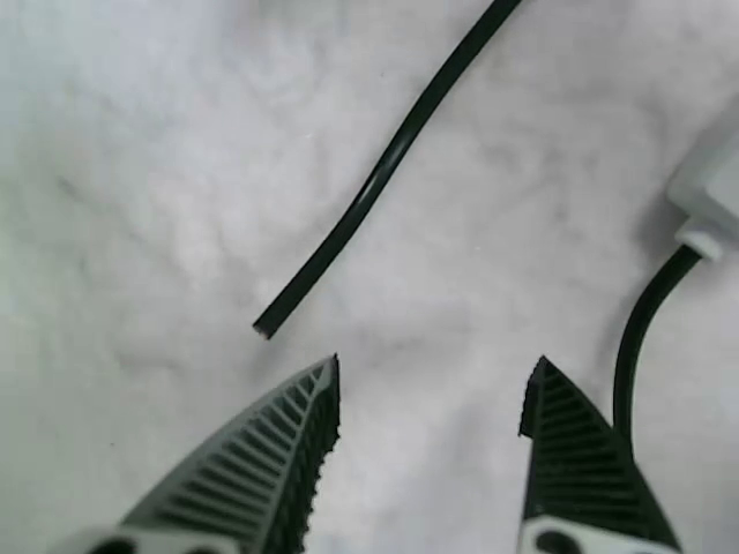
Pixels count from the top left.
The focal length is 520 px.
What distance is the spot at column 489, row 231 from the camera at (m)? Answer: The spot at column 489, row 231 sits about 0.127 m away.
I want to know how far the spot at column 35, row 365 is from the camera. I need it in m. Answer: Around 0.148 m.
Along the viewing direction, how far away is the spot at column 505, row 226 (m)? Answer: Roughly 0.126 m.
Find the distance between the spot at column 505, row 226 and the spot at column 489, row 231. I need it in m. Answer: Approximately 0.004 m.
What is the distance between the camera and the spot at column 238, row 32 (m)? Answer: Its depth is about 0.126 m.
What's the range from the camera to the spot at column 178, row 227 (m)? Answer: Around 0.136 m.
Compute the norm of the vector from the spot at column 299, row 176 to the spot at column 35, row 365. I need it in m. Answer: Roughly 0.093 m in a straight line.
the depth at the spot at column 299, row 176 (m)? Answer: Estimated at 0.130 m.
